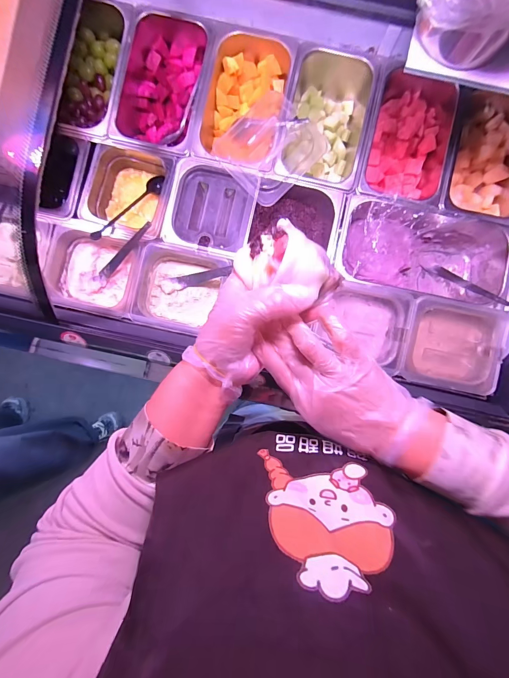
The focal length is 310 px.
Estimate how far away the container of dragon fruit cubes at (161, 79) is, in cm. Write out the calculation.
Edge pixels: (175, 16), (146, 143)
Physical size ≈ 26.2 cm
Size in pixels = sqrt((175 - 146)^2 + (143 - 16)^2) = 130 px
Distance from the camera = focal length * physical size / size in pixels = 310 * 26.2 / 130 = 62.5 cm
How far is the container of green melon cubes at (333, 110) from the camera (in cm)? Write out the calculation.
Edge pixels: (339, 51), (312, 180)
Physical size ≈ 26.6 cm
Size in pixels = sqrt((339 - 312)^2 + (180 - 51)^2) = 132 px
Distance from the camera = focal length * physical size / size in pixels = 310 * 26.6 / 132 = 62.5 cm
